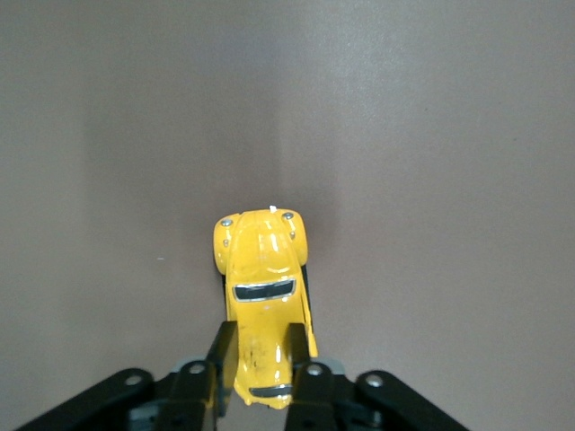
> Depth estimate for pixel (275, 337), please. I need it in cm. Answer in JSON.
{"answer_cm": 15.2}
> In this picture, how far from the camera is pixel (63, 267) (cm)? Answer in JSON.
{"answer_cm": 18.6}
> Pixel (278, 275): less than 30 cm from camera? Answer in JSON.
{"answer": true}
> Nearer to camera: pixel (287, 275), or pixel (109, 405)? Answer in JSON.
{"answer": "pixel (109, 405)"}
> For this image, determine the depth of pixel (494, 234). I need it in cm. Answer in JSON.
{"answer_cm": 18.6}
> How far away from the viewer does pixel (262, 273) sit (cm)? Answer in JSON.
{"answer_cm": 15.1}
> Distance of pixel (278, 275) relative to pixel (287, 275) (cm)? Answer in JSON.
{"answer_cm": 0.4}
